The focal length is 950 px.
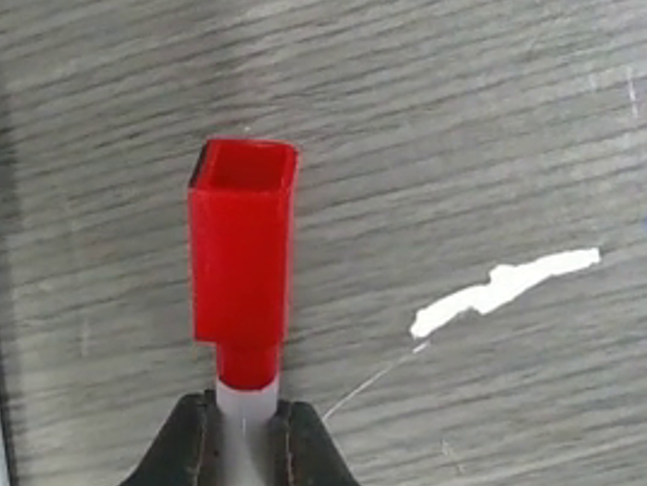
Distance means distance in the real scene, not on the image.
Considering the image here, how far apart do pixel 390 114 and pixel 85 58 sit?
0.045 metres

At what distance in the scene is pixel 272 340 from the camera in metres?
0.123

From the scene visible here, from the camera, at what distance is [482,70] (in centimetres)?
13.9

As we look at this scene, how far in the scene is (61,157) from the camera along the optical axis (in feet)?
0.461

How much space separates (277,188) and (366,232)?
0.038 metres

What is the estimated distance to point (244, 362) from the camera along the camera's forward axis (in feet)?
0.409

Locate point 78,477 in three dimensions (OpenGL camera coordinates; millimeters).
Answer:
(-43, -41, -161)

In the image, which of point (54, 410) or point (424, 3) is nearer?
point (424, 3)

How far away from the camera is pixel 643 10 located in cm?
13.7

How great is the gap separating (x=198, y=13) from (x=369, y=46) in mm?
25

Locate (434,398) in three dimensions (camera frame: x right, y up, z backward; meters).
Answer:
(0.018, -0.026, -0.158)

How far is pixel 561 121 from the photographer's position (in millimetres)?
142

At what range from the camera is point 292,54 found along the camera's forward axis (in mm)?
137

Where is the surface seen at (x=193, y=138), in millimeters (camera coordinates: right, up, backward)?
(-19, 15, -140)

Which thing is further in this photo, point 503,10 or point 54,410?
point 54,410

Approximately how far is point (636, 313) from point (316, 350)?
0.169ft

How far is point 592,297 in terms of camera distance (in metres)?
0.152

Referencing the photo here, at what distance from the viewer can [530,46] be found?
5.42 inches

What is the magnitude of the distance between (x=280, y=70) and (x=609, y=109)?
1.90 inches
